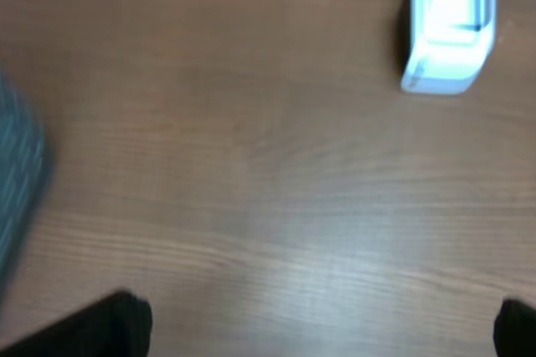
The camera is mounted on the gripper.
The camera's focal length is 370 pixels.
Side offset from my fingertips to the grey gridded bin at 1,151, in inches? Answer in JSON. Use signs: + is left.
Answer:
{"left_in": 9.4}
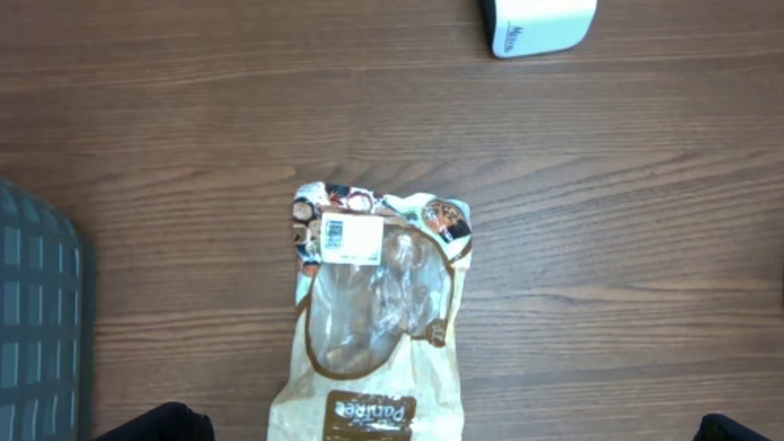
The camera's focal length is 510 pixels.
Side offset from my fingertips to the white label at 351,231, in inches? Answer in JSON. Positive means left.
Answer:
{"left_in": 3.2}
